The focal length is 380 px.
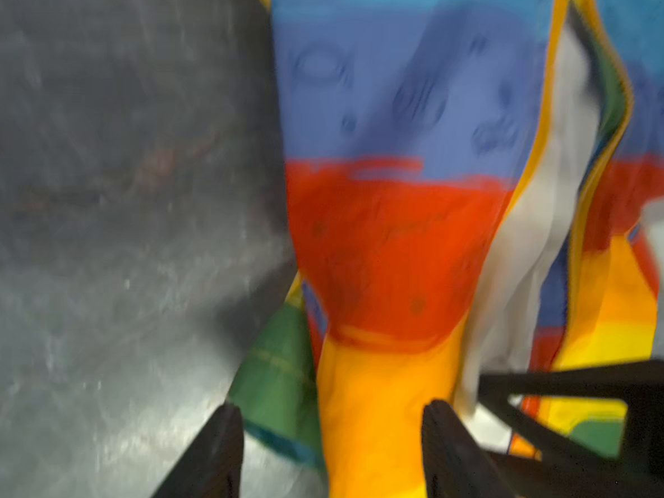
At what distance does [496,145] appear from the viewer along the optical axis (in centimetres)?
13.4

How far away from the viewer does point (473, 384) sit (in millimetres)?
191

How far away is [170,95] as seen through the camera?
6.14 inches

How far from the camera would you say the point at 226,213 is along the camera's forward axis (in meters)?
0.171

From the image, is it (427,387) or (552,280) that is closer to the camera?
(427,387)

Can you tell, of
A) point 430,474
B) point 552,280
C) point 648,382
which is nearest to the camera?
point 430,474

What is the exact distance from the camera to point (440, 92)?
0.126 m

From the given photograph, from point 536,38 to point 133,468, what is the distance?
0.228 metres

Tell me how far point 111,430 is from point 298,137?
0.138m

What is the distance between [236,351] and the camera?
18.1cm

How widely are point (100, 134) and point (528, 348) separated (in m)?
0.219

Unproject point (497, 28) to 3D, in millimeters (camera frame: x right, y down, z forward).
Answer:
(58, -73, 128)

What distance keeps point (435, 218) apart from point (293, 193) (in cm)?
5.1

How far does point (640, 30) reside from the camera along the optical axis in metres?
0.233

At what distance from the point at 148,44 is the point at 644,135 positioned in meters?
0.286

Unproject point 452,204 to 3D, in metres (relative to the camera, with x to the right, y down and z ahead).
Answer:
(0.042, -0.015, 0.133)

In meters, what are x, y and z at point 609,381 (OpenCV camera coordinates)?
(0.113, 0.049, 0.162)

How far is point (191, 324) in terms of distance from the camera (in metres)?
0.171

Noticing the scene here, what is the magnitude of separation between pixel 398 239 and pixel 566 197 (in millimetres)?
96

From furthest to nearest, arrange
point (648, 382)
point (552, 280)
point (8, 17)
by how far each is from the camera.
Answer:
1. point (552, 280)
2. point (648, 382)
3. point (8, 17)

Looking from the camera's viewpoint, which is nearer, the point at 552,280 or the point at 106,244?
the point at 106,244

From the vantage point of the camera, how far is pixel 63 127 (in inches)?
5.64
